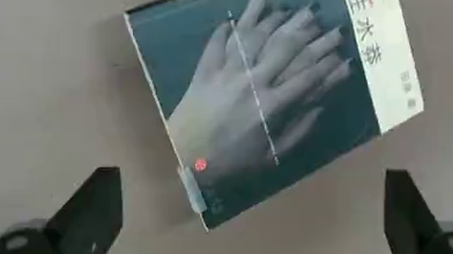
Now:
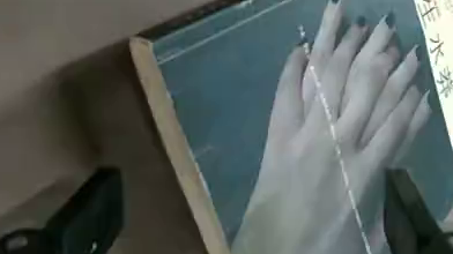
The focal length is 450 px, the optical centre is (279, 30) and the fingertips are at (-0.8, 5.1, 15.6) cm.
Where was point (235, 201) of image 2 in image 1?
[172, 98]
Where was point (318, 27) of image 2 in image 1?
[243, 10]
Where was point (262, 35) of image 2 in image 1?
[200, 13]
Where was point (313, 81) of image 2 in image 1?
[236, 42]
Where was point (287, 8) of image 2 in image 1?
out of view
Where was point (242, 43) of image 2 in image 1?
[185, 17]
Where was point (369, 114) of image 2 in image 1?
[284, 67]
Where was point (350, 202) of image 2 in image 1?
[260, 117]
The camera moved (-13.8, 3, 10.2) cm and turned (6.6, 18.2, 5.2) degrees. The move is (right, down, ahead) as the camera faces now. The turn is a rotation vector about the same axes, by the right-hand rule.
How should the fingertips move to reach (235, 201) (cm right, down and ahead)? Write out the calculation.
In image 1: (172, 98)
Lens distortion: small
Corrected for the turn = (172, 98) rotated by (-6.6, -18.2, -5.2) degrees = (8, 185)
Shift in x = 8 - 235 = -227 px
Pixels from centre = 8 - 279 = -271 px
Depth = (focal length * move right - pixels from centre * move ahead) / shift = (450 * (-13.8) - (-271) * 10.2) / (-227) = (-6210 - (-2764.2)) / (-227) = -3445.8 / (-227) = 15.2 cm
Right of the camera = (x - centre x) * depth / focal length = (235 - 279) * 15.2 / 450 = -1.5 cm
Down from the camera = (y - centre y) * depth / focal length = (201 - 30) * 15.2 / 450 = 5.8 cm
Offset = (right, down, depth) - fingertips = (-1.5, 5.8, 15.2) - (-0.8, 5.1, 15.6) = (-0.7, 0.7, -0.4) cm
Would closing now pinch that exact spot? yes
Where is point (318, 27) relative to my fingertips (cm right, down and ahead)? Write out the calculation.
In image 1: (243, 10)
Lens distortion: small
Corrected for the turn = (243, 10) rotated by (-6.6, -18.2, -5.2) degrees = (90, 73)
Shift in x = 90 - 318 = -228 px
Pixels from centre = 90 - 279 = -189 px
Depth = (focal length * move right - pixels from centre * move ahead) / shift = (450 * (-13.8) - (-189) * 10.2) / (-228) = (-6210 - (-1927.8)) / (-228) = -4282.2 / (-228) = 18.8 cm
Right of the camera = (x - centre x) * depth / focal length = (318 - 279) * 18.8 / 450 = 1.6 cm
Down from the camera = (y - centre y) * depth / focal length = (27 - 30) * 18.8 / 450 = -0.1 cm
Offset = (right, down, depth) - fingertips = (1.6, -0.1, 18.8) - (-0.8, 5.1, 15.6) = (2.4, -5.2, 3.2) cm
Would closing now pinch that exact spot? no
